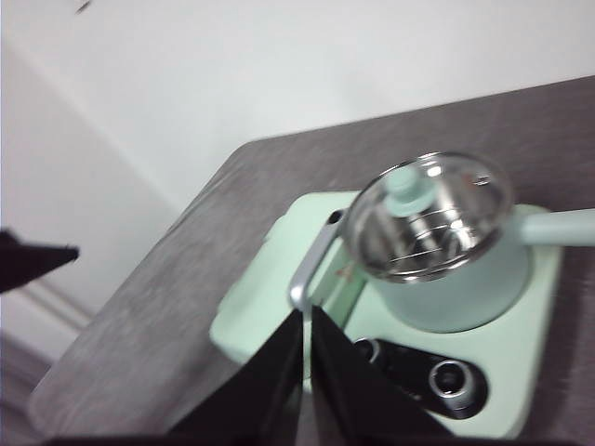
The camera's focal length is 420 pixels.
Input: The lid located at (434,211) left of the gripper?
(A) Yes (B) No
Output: B
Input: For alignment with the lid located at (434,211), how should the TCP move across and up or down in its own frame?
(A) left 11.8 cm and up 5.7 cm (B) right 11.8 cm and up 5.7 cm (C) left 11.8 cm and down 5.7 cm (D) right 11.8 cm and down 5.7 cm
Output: D
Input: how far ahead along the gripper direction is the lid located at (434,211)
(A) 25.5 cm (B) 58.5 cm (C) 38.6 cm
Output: A
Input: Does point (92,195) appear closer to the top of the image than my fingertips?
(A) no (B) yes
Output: B
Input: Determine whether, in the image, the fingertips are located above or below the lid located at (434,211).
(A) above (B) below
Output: B
